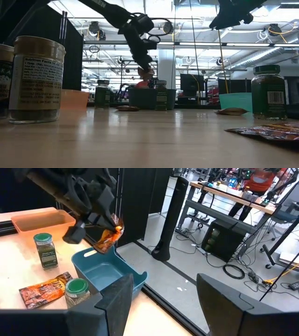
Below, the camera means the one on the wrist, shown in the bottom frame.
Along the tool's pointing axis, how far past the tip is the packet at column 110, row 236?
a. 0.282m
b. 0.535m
a
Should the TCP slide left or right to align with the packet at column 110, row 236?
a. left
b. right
a
